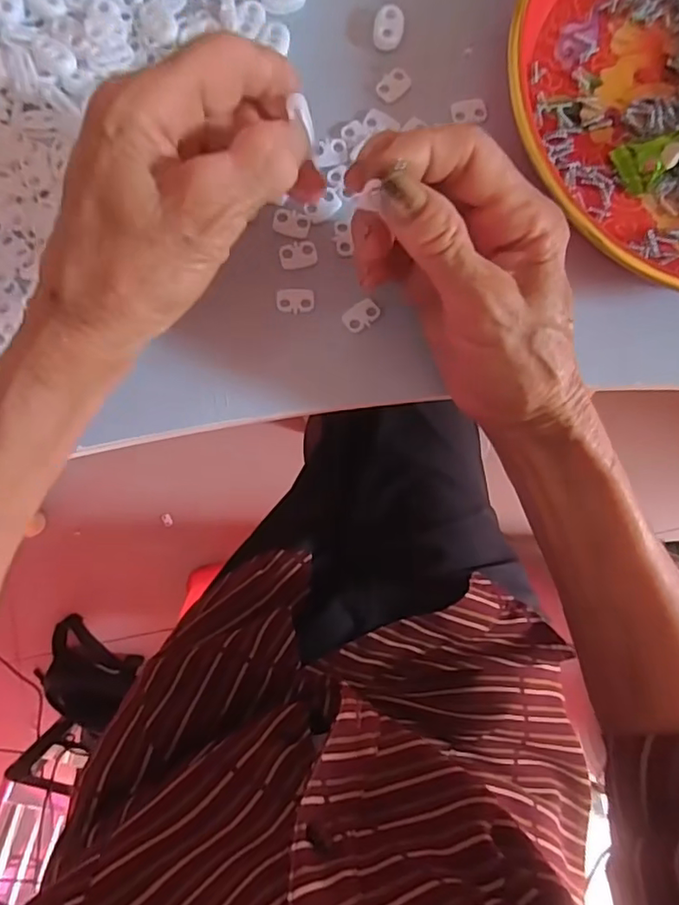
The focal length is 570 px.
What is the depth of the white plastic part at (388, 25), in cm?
28.9
